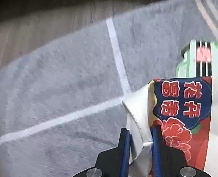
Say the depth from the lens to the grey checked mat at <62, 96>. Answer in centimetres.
Around 21.0 centimetres.

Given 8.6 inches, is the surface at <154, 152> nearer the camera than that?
Yes.

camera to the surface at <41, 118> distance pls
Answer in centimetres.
Approximately 20.5 centimetres.

